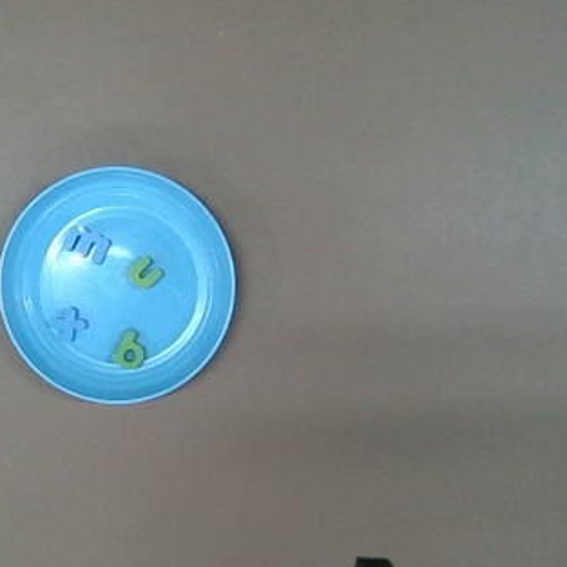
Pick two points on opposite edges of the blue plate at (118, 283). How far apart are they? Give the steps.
True size ≈ 19.9 cm
Edges: (116, 167), (116, 403)
Size in the image = 403 − 167 = 236 px
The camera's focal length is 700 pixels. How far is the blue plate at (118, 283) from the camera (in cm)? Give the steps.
Depth = focal length × true size ÷ size in the image = 700 × 19.9 ÷ 236 = 59.0 cm
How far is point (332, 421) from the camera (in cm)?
63.2
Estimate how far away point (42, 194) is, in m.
0.58
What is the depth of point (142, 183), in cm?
59.2
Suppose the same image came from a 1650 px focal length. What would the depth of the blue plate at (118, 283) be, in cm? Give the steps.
Depth = focal length × true size ÷ size in the image = 1650 × 19.9 ÷ 236 = 139.1 cm
